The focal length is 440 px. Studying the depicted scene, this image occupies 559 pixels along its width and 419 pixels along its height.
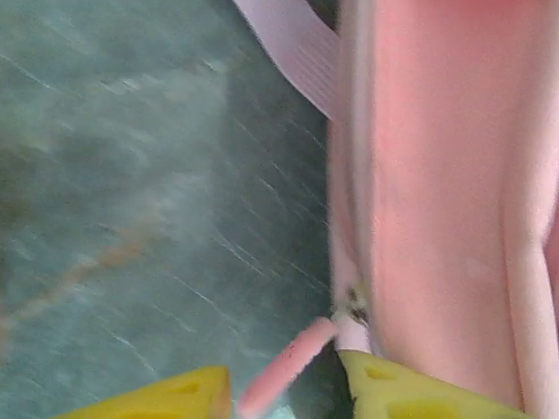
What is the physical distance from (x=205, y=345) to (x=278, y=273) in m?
0.036

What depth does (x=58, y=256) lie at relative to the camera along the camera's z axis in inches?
5.11

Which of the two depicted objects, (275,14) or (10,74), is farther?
(275,14)

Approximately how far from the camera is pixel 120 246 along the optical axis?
0.137 metres

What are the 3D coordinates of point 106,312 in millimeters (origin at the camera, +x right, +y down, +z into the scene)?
(-54, 32, 137)

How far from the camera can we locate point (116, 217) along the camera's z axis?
0.445 feet

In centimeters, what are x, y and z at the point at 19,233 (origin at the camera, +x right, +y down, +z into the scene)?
(-7.4, 0.7, 12.5)

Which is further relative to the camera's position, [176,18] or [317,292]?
[317,292]

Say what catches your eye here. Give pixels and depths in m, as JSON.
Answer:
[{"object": "pink strap", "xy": [281, 30], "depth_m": 0.153}]

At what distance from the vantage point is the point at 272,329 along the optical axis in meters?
0.161

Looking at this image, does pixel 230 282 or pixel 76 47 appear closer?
pixel 76 47

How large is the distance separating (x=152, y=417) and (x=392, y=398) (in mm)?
37

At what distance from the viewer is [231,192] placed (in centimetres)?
15.0

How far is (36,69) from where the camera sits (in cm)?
12.4

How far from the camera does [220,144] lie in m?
0.147

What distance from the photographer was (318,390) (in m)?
0.171

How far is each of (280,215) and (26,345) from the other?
0.291 feet

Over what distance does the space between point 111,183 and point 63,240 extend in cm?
2.2
